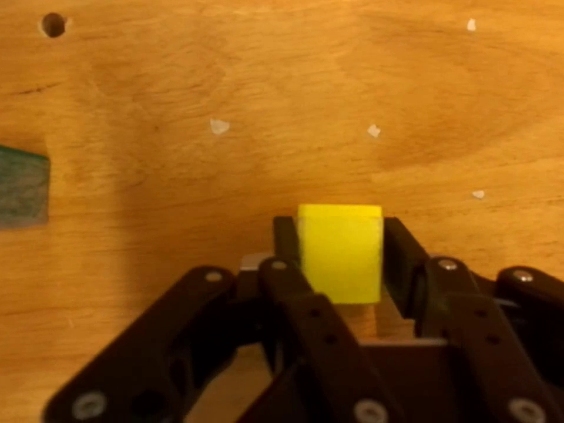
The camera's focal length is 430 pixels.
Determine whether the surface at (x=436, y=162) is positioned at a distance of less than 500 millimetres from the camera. Yes.
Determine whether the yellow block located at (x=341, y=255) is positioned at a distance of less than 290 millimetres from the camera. Yes.
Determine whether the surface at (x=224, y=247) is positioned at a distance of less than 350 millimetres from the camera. Yes.
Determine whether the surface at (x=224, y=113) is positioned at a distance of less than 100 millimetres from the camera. No.
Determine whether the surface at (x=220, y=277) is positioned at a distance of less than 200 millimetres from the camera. Yes.
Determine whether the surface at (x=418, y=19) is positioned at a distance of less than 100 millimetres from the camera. No.
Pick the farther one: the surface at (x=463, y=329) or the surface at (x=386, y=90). The surface at (x=386, y=90).
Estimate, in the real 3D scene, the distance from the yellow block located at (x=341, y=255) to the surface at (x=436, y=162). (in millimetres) About 68 millimetres.
